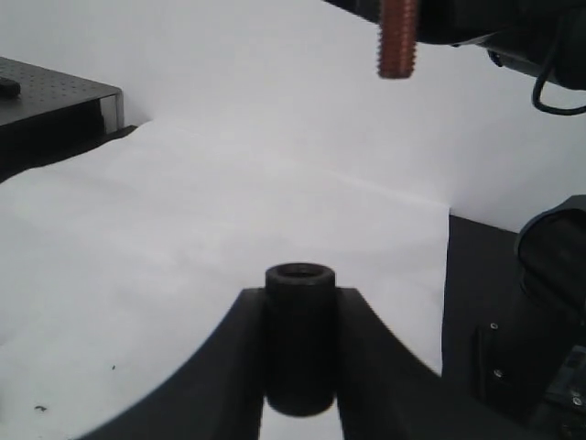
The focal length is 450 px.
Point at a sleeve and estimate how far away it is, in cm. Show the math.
Position in the image: (299, 344)
Endpoints: (298, 416), (301, 263)
Apparent size = √((301 - 298)² + (416 - 263)²) = 153 px
Real size ≈ 3.5 cm
Distance from the camera = focal length · real size / apparent size = 450 · 3.5 / 153 = 10.3 cm
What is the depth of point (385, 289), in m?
0.525
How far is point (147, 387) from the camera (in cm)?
36.8
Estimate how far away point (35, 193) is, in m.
0.597
